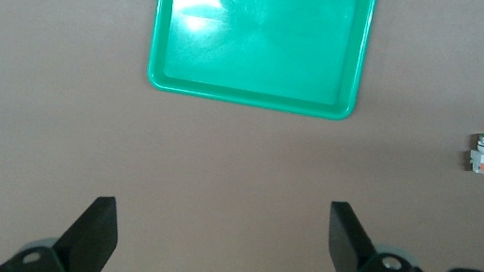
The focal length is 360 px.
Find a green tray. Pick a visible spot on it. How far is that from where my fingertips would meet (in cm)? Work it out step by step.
Where the fingertips would meet: at (223, 222), depth ~ 16.4 cm
Green tray: at (263, 25), depth ~ 59.4 cm
Ahead = object depth - fingertip depth = 59.4 - 16.4 = 43.0 cm
Right of the fingertips ~ 3.8 cm
Down from the fingertips ~ -16.0 cm
Straight-line distance = sqrt(ahead**2 + right**2 + down**2) = sqrt(43.0**2 + 3.8**2 + (-16.0)**2) = 46.0 cm
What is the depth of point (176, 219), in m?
0.641
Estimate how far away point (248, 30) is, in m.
0.596
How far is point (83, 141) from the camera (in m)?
0.628
